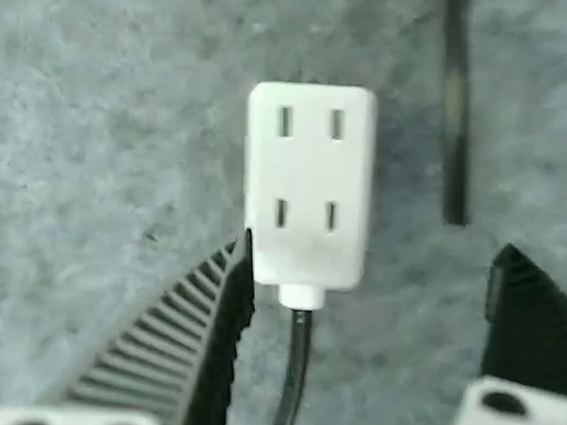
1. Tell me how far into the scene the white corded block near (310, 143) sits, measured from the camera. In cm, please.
11.9 centimetres
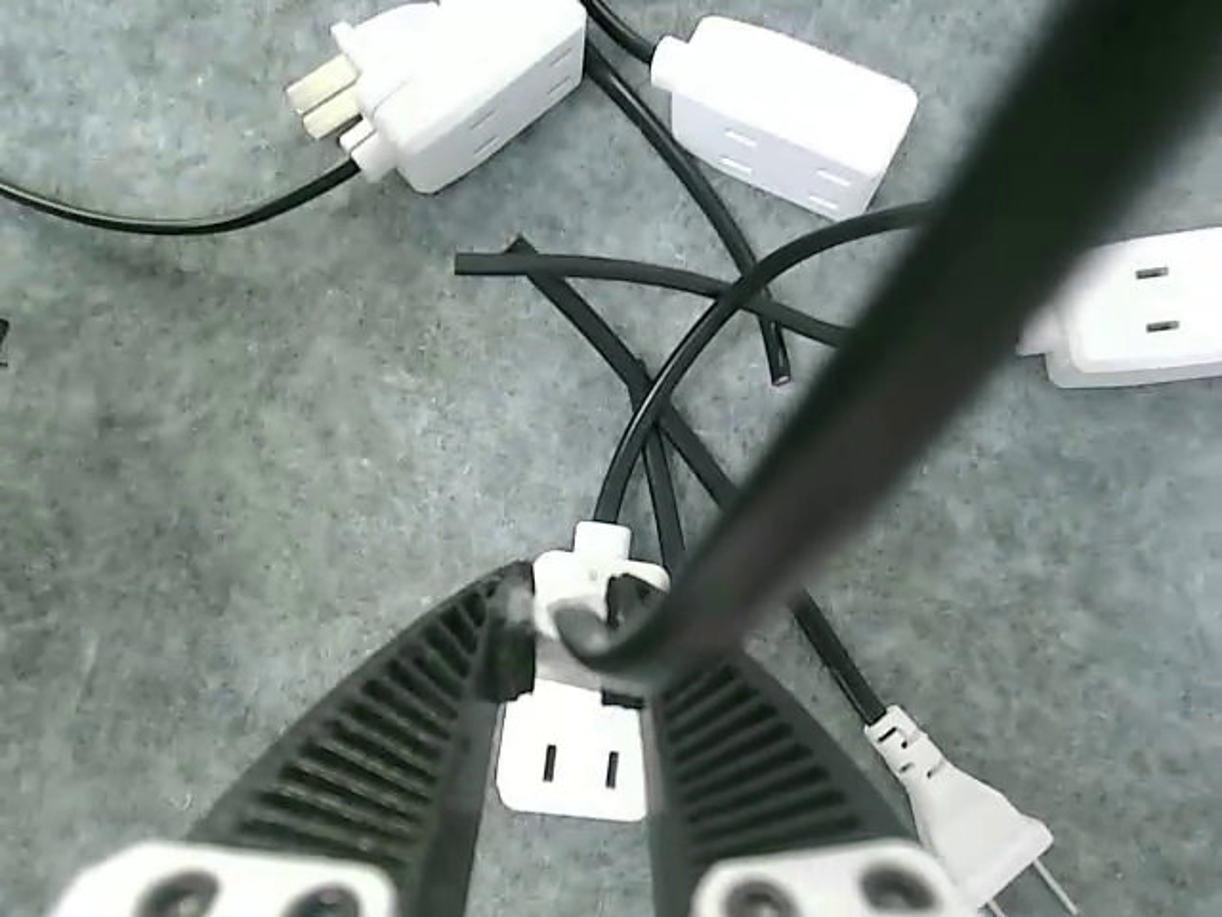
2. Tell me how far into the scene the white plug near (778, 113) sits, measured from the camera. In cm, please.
18.9 centimetres
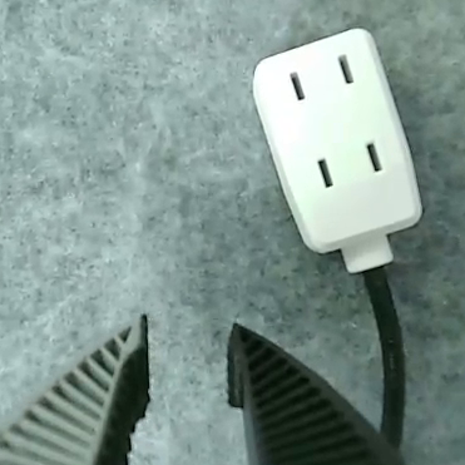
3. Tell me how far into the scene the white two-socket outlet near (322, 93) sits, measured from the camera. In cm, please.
12.3 centimetres
